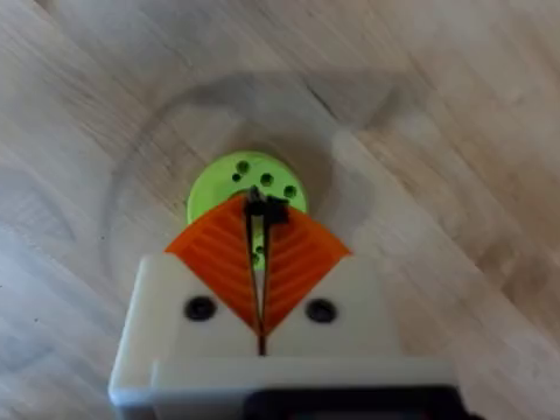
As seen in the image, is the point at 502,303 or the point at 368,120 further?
the point at 502,303

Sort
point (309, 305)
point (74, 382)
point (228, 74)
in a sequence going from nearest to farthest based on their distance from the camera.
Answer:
1. point (309, 305)
2. point (228, 74)
3. point (74, 382)

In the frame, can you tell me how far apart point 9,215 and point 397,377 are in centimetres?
31.2

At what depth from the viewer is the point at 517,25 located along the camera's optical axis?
329mm

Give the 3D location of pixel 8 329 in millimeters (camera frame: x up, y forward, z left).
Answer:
(-96, 328, 216)

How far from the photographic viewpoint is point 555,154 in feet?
1.163

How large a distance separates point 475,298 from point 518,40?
0.206m

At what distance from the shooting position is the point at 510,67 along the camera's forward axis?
335 millimetres

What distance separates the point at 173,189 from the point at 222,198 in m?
0.044

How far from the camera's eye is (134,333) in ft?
0.403

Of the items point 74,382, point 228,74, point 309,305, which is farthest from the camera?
point 74,382

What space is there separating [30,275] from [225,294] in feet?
0.823

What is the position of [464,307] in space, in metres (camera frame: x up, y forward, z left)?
(-0.082, 0.372, -0.155)

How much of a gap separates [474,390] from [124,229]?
331mm

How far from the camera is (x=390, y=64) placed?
0.323m

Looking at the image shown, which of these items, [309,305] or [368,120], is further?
[368,120]

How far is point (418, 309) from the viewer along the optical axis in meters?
0.368

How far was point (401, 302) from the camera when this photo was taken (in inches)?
14.34

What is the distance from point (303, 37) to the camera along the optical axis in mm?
311

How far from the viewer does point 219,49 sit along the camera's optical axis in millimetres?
305

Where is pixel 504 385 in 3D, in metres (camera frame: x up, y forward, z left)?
(-0.155, 0.393, -0.197)

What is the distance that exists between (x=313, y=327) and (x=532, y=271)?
0.318 m
